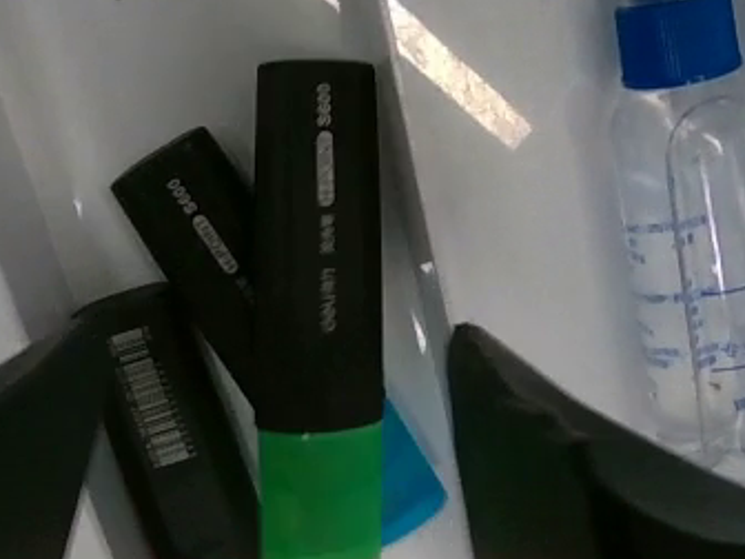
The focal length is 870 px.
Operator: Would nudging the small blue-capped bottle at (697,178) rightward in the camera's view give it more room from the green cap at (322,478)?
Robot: Yes.
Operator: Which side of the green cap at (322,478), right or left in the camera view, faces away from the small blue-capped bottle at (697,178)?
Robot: Left.
